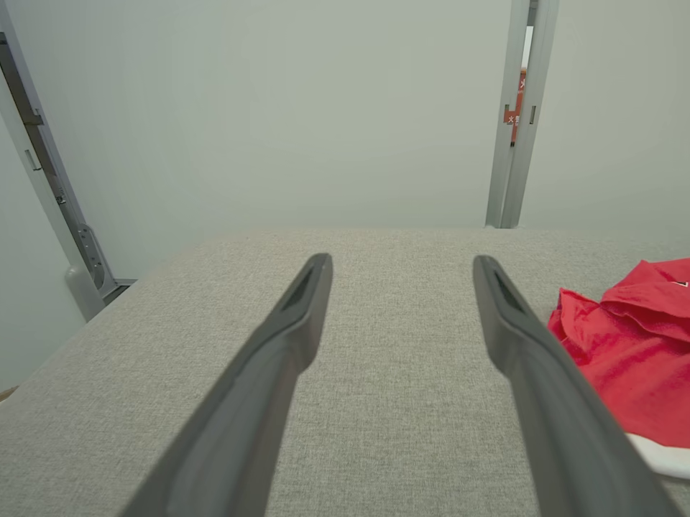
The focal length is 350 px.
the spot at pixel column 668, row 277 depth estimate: 27.8 cm.
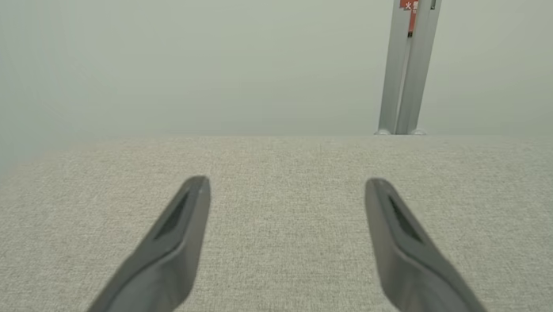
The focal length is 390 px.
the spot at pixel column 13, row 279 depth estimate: 26.8 cm.
